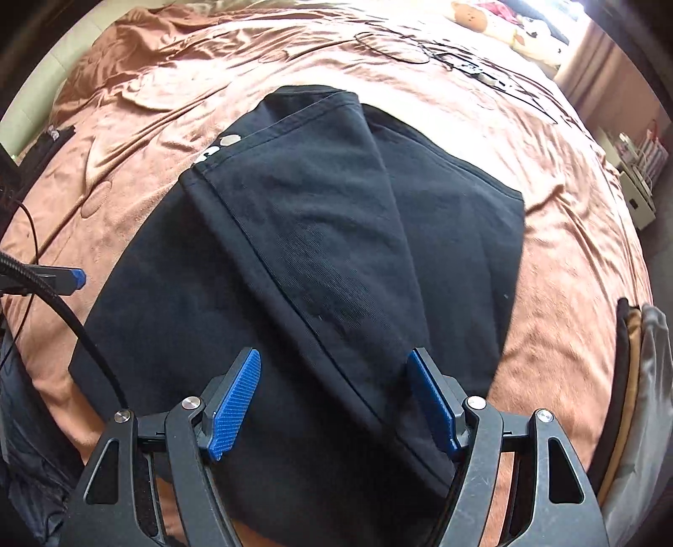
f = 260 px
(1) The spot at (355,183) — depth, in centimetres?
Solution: 18.0cm.
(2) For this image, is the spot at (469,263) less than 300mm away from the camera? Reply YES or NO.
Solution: YES
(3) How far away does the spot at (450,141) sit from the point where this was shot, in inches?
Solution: I'd say 10.6in.
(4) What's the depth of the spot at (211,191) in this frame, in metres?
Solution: It's 0.163m away.
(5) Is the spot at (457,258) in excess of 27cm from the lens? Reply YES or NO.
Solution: NO
